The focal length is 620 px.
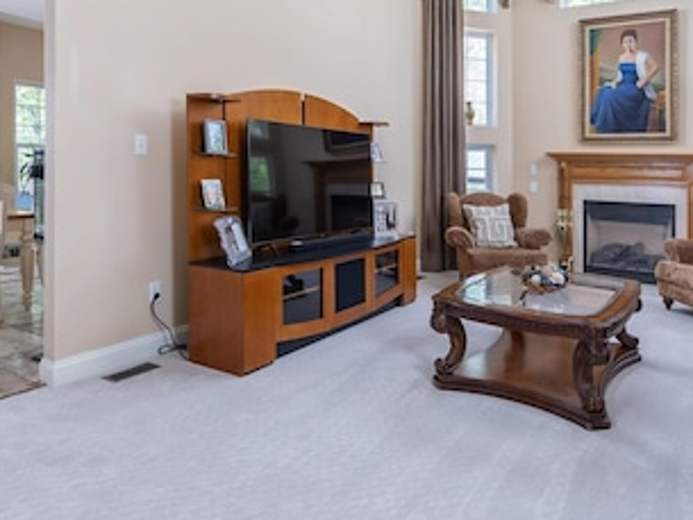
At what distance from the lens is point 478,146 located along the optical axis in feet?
23.0

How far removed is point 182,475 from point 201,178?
6.55ft

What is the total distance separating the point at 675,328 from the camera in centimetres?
444

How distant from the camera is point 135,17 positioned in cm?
348

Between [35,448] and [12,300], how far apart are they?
125 inches

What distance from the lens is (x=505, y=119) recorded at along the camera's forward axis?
6912mm

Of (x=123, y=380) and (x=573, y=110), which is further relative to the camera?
(x=573, y=110)

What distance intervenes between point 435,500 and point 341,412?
868 mm

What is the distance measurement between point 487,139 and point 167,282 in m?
4.35

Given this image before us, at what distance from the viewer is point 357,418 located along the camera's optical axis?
289 centimetres

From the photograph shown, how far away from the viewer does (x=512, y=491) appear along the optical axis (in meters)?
2.23

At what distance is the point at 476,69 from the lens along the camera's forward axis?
6976 mm

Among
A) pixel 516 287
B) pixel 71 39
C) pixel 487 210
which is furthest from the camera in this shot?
pixel 487 210

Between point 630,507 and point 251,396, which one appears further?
point 251,396

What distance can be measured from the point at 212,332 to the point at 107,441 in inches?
41.1

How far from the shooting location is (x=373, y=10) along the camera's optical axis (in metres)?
5.90

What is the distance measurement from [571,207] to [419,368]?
3.82m

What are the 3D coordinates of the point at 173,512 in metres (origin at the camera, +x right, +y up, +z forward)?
(-0.57, -0.83, 2.09)

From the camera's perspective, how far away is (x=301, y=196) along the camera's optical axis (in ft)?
14.0

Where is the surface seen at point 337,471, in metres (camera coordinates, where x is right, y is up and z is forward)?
(-0.03, -0.79, 2.39)

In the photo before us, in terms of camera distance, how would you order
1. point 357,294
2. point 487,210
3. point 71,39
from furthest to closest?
1. point 487,210
2. point 357,294
3. point 71,39

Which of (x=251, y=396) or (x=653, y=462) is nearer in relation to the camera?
(x=653, y=462)

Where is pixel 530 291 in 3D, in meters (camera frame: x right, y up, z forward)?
(1.06, -0.18, 3.57)
